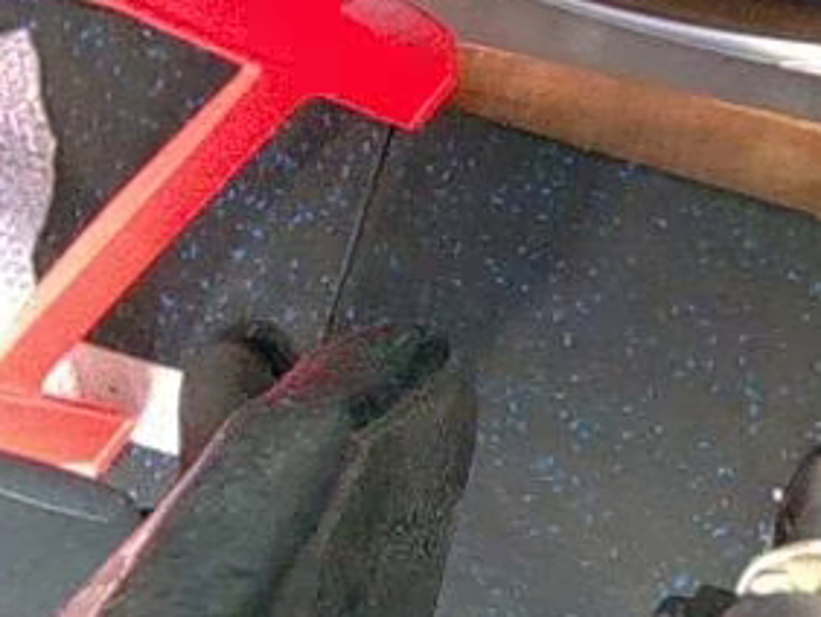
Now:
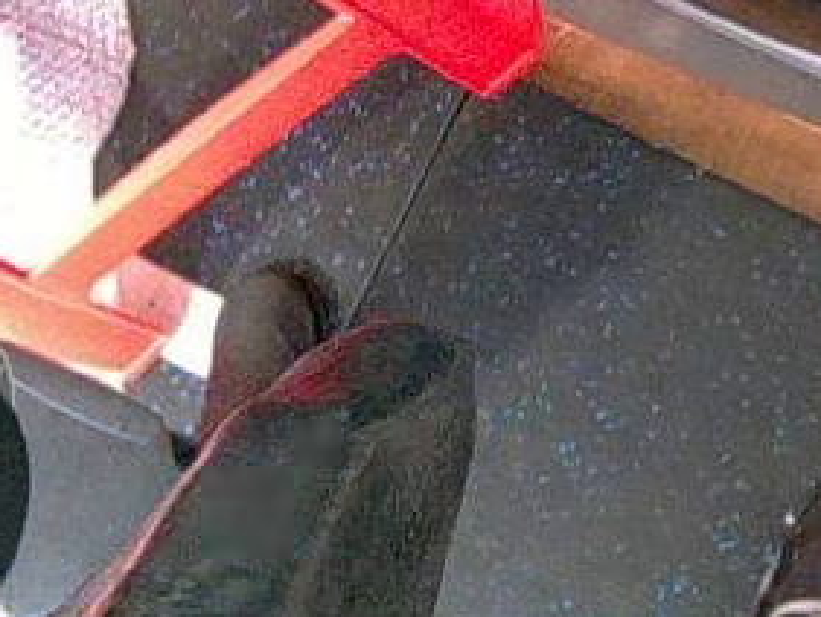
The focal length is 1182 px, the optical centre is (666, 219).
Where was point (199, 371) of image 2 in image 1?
[169, 448]
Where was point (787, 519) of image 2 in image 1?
[774, 495]
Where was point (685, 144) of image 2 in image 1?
[616, 143]
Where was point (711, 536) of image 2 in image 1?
[703, 526]
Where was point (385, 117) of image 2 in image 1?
[316, 165]
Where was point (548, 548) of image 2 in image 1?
[544, 565]
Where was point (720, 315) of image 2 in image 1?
[676, 306]
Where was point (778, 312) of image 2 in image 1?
[733, 293]
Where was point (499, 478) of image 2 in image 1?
[484, 504]
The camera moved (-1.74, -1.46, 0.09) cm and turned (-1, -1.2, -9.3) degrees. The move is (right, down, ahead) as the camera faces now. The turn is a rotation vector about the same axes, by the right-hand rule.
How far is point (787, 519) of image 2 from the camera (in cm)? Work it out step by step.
Same point in image 1: (774, 495)
Lens distortion: small
Corrected for the turn = (774, 495) rotated by (1, 1.2, 9.3) degrees = (754, 490)
Shift in x = 754 − 787 = -33 px
Pixels from centre = 754 − 666 = 88 px
Depth = (focal length × move right − pixels from centre × move ahead) / shift = (1182 × (-1.74) − 88 × 0.09) / (-33) = (-2056.68 − 7.92) / (-33) = -2064.6 / (-33) = 62.6 cm
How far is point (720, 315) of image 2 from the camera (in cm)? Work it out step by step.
Same point in image 1: (676, 306)
Lens distortion: small
Corrected for the turn = (676, 306) rotated by (1, 1.2, 9.3) degrees = (688, 288)
Shift in x = 688 − 720 = -32 px
Pixels from centre = 688 − 666 = 22 px
Depth = (focal length × move right − pixels from centre × move ahead) / shift = (1182 × (-1.74) − 22 × 0.09) / (-32) = (-2056.68 − 1.98) / (-32) = -2058.66 / (-32) = 64.3 cm
